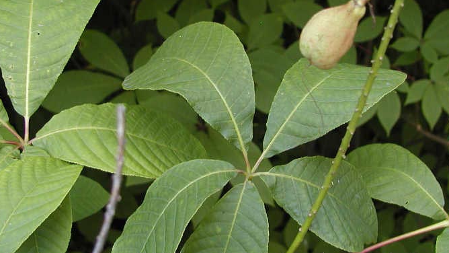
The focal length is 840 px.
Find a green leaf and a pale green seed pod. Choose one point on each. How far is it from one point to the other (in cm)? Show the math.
Green leaf: at (102, 143), depth ≈ 65.6 cm
Pale green seed pod: at (331, 33), depth ≈ 54.6 cm
Gap across the image ≈ 18.7 cm
Depth gap = 65.6 − 54.6 = 11.0 cm
Total distance = √(gap across the image² + depth gap²) = √(18.7² + 11.0²) = 21.7 cm
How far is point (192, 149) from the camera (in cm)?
68.7
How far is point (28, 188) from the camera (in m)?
0.63
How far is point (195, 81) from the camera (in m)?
0.69
